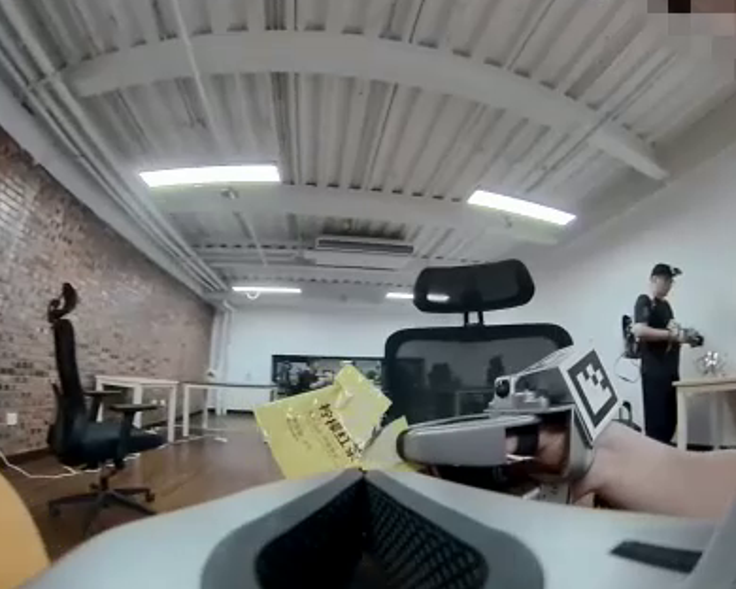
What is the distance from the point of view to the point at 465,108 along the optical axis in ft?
7.169

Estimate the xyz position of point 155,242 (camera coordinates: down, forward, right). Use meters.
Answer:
(-0.773, 3.336, -2.843)

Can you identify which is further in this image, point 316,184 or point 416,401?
point 316,184

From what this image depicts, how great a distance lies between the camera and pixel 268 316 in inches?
195.83

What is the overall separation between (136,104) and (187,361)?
4023mm

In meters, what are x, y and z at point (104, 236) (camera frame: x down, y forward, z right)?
(-0.697, 2.391, -2.768)

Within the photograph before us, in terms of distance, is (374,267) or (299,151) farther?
(374,267)

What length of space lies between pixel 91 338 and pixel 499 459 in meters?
3.511

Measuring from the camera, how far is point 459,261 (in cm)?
510.7

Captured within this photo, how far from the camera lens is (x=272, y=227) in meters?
3.984

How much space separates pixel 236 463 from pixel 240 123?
10.221ft

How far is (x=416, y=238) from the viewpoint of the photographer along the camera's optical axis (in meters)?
4.407

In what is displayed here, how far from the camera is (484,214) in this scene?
11.571 ft

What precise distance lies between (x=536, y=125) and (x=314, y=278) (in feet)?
12.917

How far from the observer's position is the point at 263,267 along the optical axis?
4.644m

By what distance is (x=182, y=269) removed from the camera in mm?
4047

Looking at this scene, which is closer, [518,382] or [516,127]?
[518,382]
